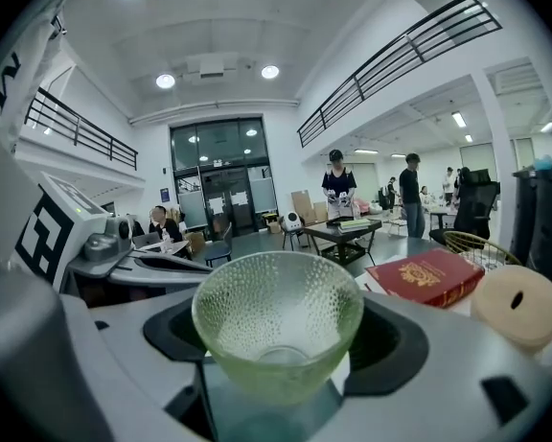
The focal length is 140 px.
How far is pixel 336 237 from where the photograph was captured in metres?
1.125

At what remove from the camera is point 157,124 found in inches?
149.04

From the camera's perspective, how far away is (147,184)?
153.74 inches

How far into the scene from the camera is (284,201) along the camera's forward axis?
533.7 centimetres

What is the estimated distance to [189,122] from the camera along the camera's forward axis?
4265 millimetres

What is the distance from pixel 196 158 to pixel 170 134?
4.815 feet

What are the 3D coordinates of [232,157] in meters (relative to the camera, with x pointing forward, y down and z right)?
(4.996, -2.353, -1.627)

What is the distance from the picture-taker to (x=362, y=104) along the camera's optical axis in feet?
7.294

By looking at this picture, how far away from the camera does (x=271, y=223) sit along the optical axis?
189.23 inches

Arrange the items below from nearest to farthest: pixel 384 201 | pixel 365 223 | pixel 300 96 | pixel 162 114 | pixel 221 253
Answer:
pixel 365 223 → pixel 221 253 → pixel 162 114 → pixel 300 96 → pixel 384 201

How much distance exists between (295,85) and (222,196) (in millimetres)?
4804

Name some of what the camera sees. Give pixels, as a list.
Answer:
- red book (427, 276)
- pale green dimpled glass cup (276, 324)

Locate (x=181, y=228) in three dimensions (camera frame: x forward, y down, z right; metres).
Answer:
(4.152, 0.249, -3.021)

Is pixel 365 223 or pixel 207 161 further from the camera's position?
pixel 207 161

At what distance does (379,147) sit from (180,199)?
294.07 inches

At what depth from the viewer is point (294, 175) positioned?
5.350m

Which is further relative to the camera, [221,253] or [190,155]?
[190,155]

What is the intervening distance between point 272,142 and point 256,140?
687 mm
